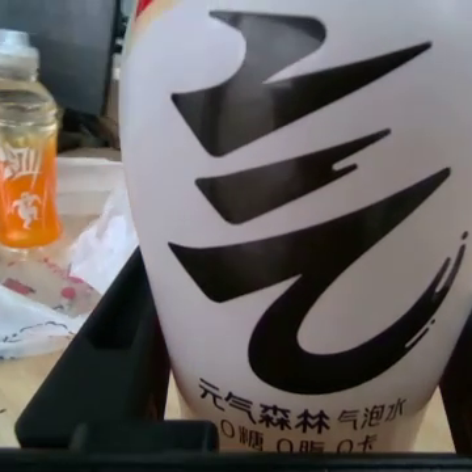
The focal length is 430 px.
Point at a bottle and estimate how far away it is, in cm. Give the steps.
Pixel: (19, 106)
Endpoints: (11, 31), (31, 247)
Size in the image = √((31 - 11)² + (247 - 31)²) = 217 px
Actual size ≈ 21.1 cm
Distance from the camera = focal length · actual size / size in the image = 430 · 21.1 / 217 = 41.8 cm
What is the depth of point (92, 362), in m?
0.076
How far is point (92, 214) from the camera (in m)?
0.523
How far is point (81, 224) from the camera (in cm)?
50.3
